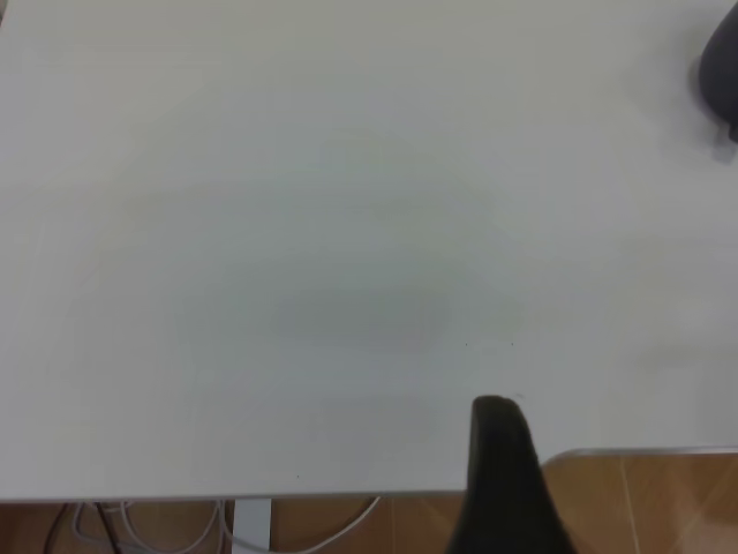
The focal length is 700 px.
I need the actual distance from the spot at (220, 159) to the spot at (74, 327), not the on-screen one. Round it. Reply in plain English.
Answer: roughly 0.17 m
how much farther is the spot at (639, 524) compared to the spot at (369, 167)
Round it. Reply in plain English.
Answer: Looks like 0.79 m.
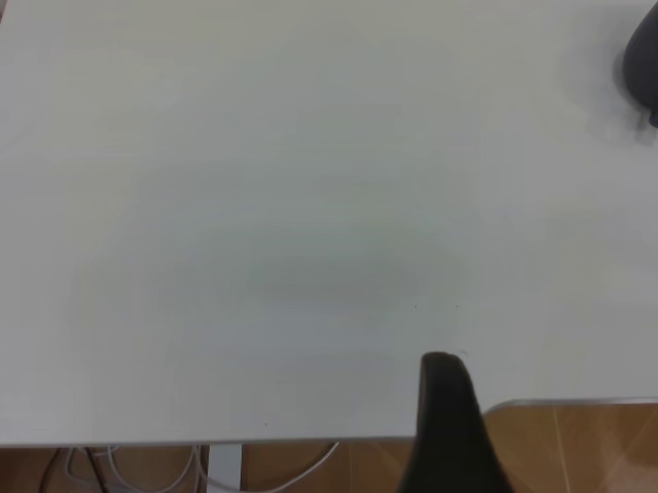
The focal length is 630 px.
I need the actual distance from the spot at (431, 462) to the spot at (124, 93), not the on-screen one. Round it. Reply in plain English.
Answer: roughly 0.56 m
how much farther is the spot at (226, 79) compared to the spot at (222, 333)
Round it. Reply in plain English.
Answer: Looks like 0.10 m.
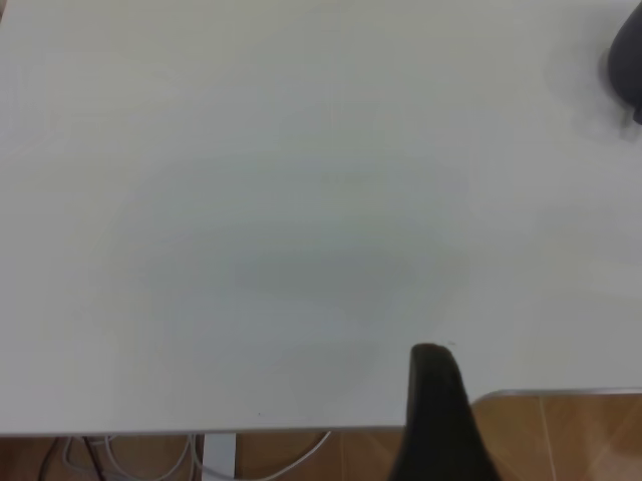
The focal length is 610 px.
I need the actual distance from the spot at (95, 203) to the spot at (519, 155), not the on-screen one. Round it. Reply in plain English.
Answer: roughly 0.37 m
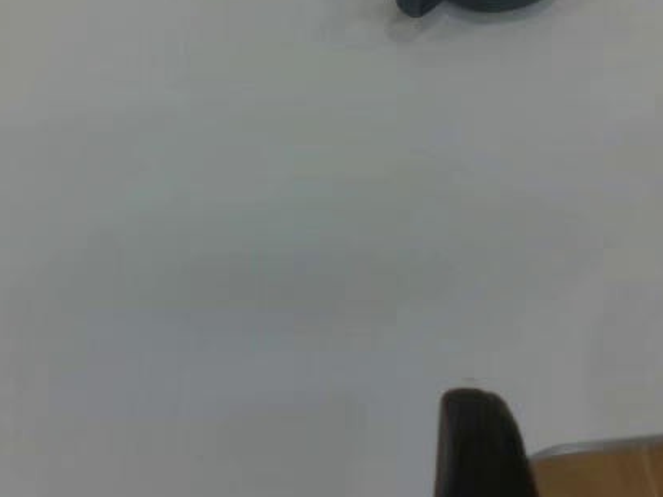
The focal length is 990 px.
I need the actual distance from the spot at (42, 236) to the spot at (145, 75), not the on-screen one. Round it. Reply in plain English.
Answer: roughly 0.11 m
